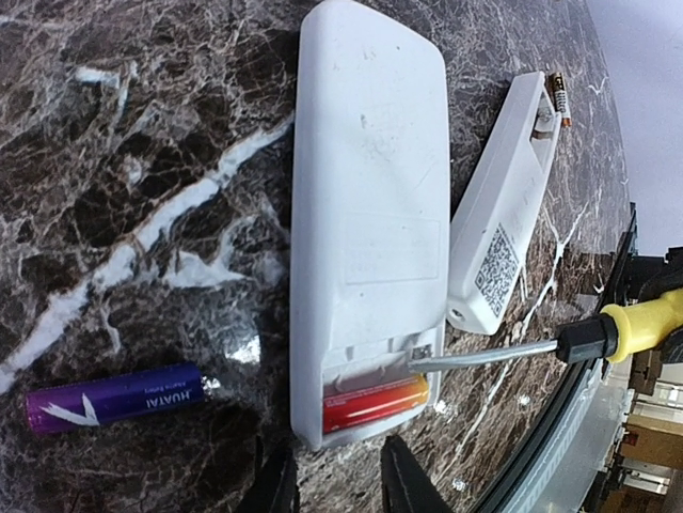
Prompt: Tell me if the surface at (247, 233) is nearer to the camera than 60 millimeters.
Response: nope

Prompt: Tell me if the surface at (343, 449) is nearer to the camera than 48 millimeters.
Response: nope

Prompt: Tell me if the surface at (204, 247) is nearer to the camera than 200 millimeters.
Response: yep

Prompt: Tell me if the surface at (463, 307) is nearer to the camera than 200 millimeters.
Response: yep

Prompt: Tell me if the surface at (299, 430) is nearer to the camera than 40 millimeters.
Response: nope

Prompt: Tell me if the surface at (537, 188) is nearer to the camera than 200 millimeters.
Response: yep

